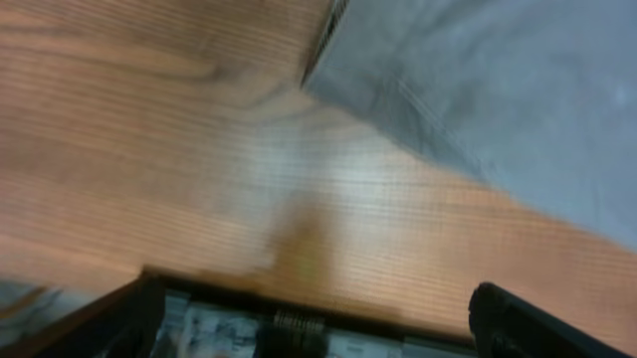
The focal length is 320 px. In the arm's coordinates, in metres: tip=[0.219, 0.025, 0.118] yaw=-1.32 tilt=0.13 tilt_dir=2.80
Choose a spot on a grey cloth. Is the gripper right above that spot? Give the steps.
Grey cloth: at (492, 81)
Where the gripper would land: (333, 124)
Offset right in the picture ≈ 0.089 m
Offset up in the picture ≈ 0.031 m
Picture right, in the arm's axes = (cos(yaw), sin(yaw)) = (cos(-1.32), sin(-1.32)) = (0.248, -0.969)
Picture up, in the arm's axes = (-sin(yaw), cos(yaw)) = (0.969, 0.248)
Move = offset right * picture right + offset up * picture up = 0.089 * (0.248, -0.969) + 0.031 * (0.969, 0.248) = (0.052, -0.079) m
Goal = tip + move = (0.219, 0.025) + (0.052, -0.079) = (0.271, -0.054) m
Distance to move = sqrt(0.052^2 + (-0.079)^2) = 0.095 m
Lined up (within 0.02 m)? 0.095 >= 0.02, so no
